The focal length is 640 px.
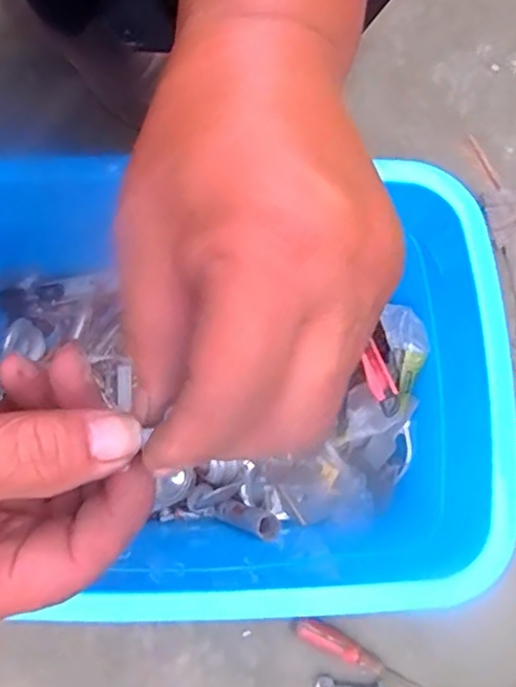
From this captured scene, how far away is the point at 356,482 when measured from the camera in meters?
0.514

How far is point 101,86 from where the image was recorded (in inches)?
23.64

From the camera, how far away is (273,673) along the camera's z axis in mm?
573

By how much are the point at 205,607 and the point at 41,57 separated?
1.786 feet

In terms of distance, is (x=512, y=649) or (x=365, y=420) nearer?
(x=365, y=420)

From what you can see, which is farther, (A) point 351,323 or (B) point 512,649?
(B) point 512,649

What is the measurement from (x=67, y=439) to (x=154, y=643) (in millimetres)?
446

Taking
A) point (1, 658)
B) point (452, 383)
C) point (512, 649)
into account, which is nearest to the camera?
point (452, 383)

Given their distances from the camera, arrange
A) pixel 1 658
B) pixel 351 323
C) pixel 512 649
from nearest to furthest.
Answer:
pixel 351 323 < pixel 1 658 < pixel 512 649

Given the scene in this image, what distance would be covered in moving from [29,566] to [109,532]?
0.027m

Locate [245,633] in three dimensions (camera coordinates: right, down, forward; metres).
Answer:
(-0.015, 0.252, 0.576)

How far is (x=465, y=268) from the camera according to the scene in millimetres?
432

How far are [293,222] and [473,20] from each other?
668 millimetres

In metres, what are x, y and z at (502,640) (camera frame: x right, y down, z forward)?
(0.206, 0.255, 0.597)

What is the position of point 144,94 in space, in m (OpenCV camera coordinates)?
(-0.112, -0.243, 0.598)

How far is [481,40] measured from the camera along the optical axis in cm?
69.8

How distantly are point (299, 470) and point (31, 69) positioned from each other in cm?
47.7

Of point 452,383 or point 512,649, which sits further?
point 512,649

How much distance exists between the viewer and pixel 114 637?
559mm

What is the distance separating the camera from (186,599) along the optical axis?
15.37 inches

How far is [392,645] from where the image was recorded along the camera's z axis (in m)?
0.592

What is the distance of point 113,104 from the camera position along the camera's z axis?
604 mm

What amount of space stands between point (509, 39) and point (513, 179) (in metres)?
0.162
